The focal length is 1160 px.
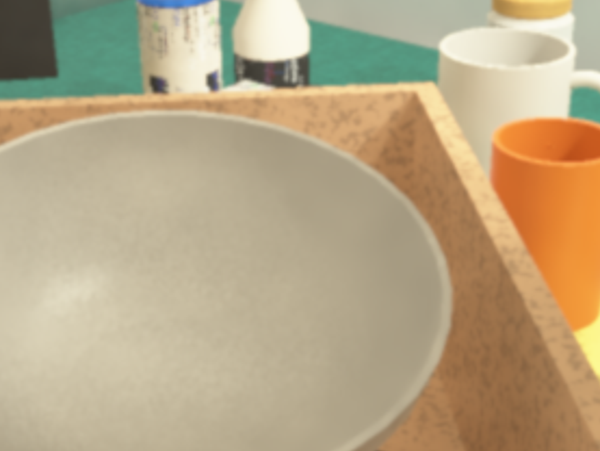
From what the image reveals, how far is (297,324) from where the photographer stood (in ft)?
1.462

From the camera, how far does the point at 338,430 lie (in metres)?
0.397

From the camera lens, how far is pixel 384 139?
63.3 centimetres

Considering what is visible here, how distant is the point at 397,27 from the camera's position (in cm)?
114.7

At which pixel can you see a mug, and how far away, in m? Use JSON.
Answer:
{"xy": [562, 202], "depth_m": 0.593}

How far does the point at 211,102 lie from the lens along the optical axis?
2.017 feet
